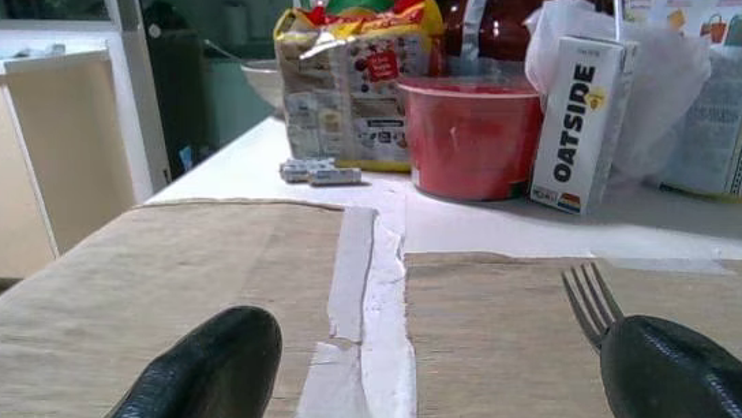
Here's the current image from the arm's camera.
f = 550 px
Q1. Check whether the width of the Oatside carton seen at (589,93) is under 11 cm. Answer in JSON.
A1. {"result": true}

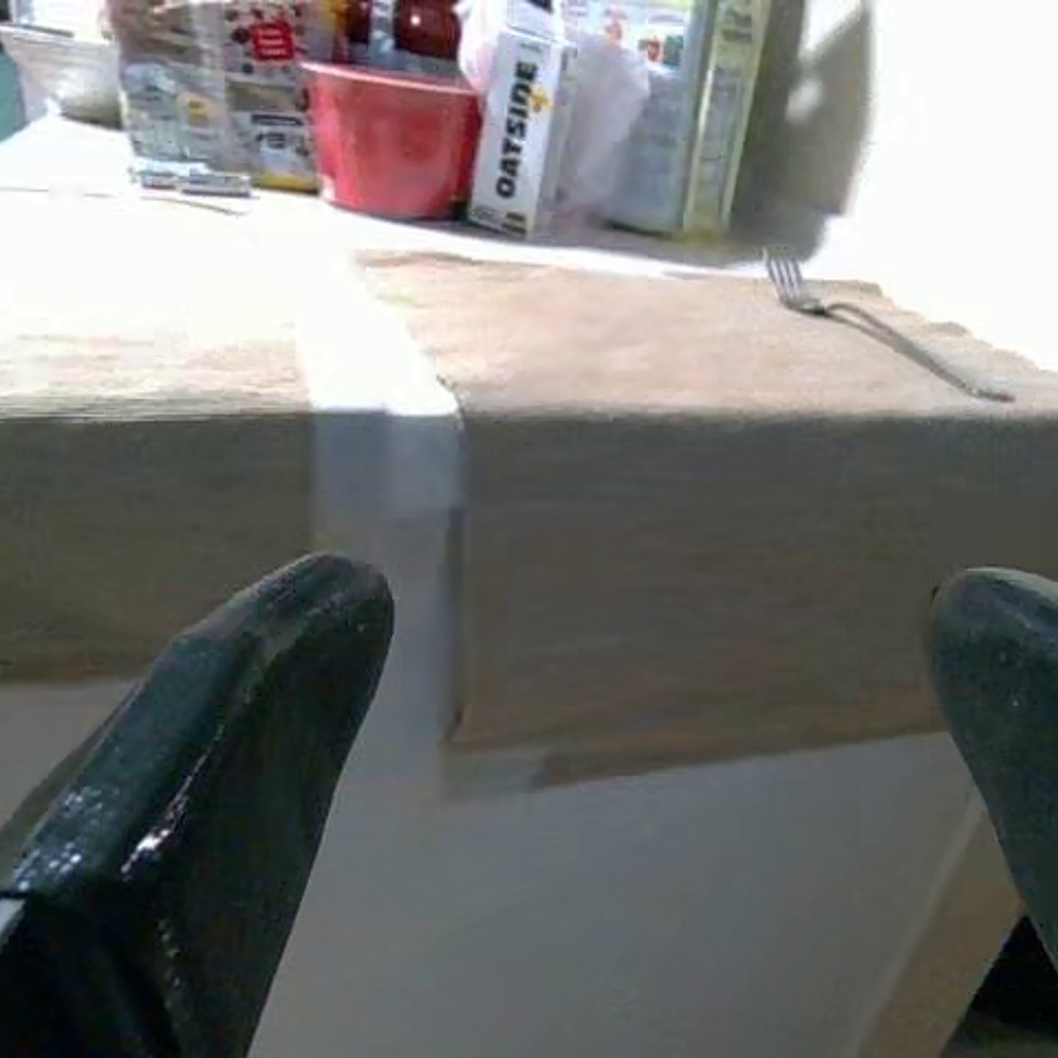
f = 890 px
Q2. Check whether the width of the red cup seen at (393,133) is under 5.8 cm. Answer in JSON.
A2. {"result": false}

